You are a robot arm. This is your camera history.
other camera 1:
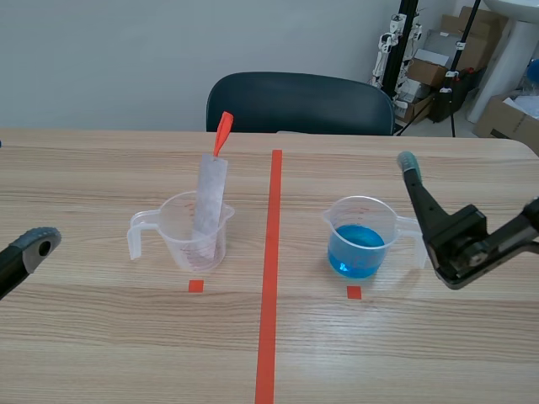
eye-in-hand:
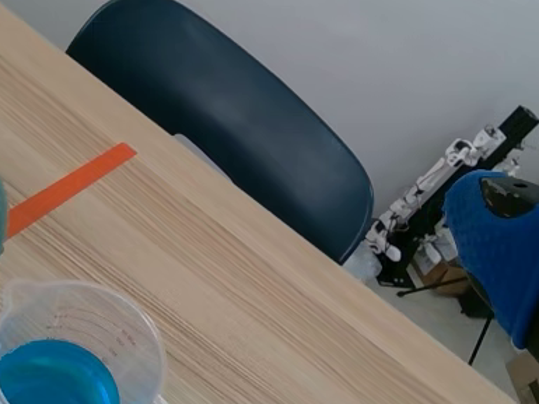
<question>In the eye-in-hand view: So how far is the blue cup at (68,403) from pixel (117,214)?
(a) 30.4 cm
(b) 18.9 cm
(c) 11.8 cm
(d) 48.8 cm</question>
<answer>b</answer>
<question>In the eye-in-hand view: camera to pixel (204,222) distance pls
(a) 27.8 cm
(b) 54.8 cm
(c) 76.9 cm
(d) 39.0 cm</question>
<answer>b</answer>
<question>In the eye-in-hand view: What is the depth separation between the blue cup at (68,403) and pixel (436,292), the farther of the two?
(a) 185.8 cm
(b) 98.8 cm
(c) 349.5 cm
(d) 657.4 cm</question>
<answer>a</answer>
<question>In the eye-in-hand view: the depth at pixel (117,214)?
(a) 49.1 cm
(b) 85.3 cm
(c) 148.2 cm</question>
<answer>a</answer>
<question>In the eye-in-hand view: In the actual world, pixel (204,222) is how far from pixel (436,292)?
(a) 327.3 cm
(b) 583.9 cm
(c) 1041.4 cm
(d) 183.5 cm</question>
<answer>d</answer>
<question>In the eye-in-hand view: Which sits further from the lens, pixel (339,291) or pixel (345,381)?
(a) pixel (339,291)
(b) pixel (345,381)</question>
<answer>a</answer>
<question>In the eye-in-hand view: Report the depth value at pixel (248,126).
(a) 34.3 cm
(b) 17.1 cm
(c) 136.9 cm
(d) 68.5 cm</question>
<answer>d</answer>
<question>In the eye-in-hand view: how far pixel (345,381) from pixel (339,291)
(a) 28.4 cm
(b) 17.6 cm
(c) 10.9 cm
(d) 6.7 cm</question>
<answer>c</answer>
